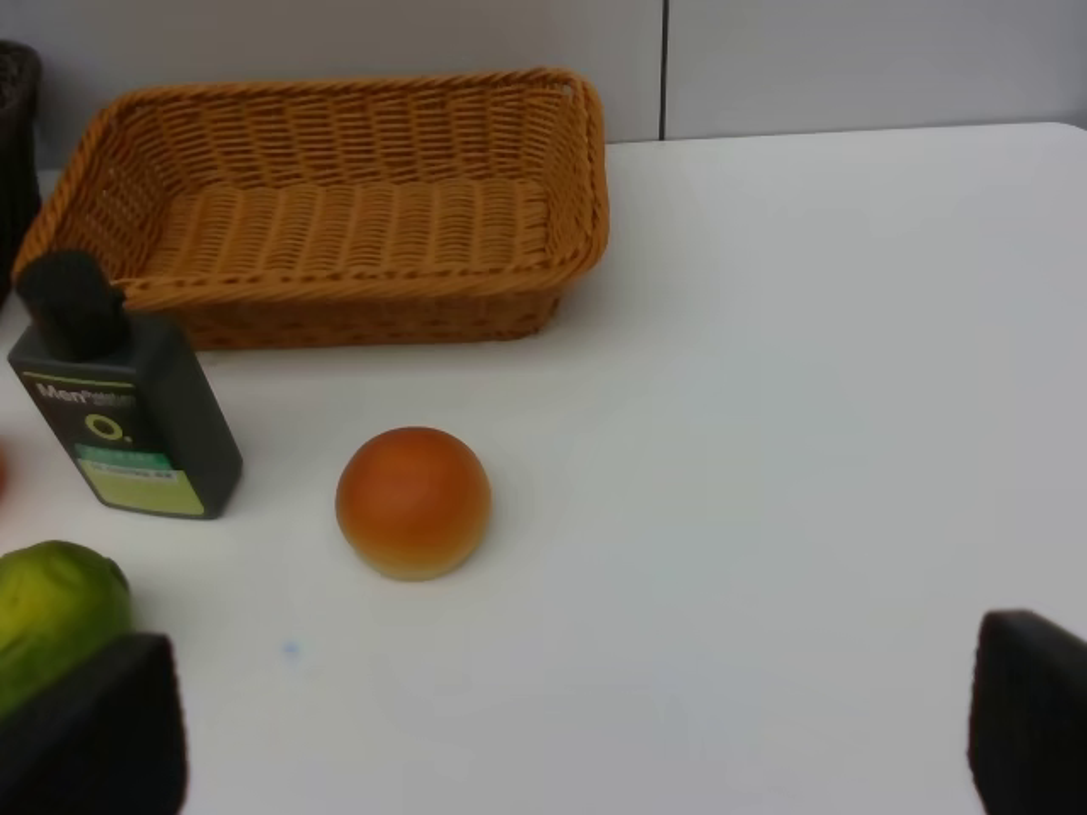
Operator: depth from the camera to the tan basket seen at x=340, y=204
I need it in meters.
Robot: approx. 0.633 meters
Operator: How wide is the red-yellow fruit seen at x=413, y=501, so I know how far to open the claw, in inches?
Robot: approx. 2.6 inches
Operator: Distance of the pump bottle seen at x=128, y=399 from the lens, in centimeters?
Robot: approx. 40.8 centimeters
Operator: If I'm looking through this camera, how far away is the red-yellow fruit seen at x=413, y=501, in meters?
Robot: approx. 0.418 meters
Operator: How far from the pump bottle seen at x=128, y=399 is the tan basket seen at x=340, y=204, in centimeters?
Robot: approx. 26.0 centimeters
